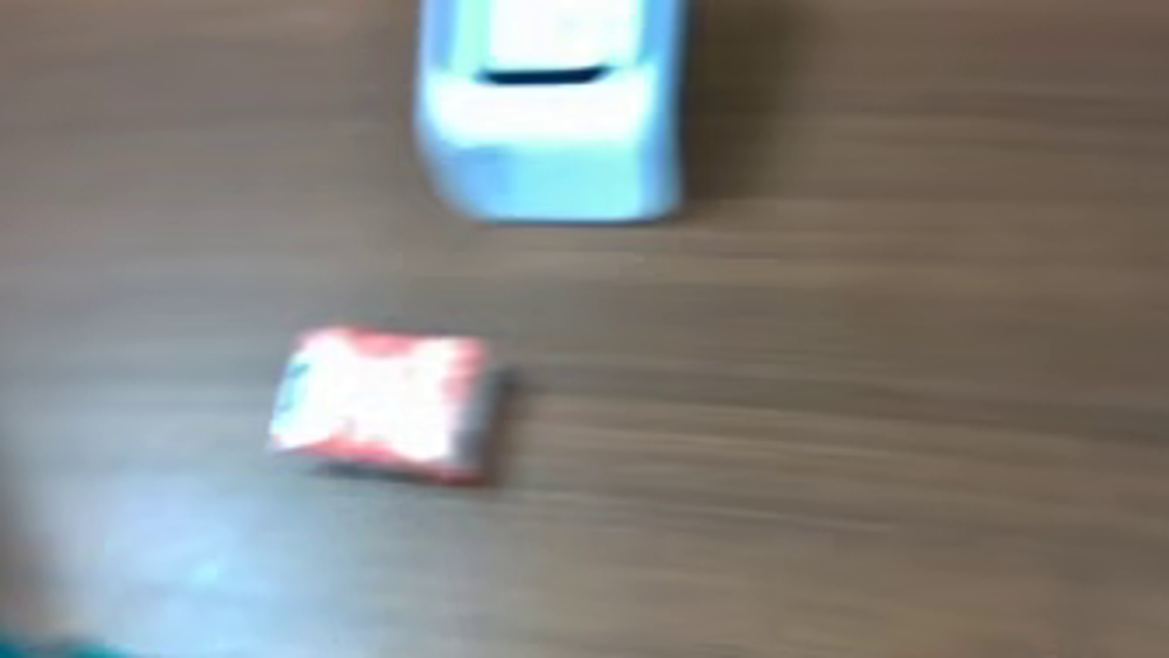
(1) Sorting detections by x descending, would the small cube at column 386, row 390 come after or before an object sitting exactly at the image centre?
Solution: after
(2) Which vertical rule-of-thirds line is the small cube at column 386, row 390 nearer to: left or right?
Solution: left
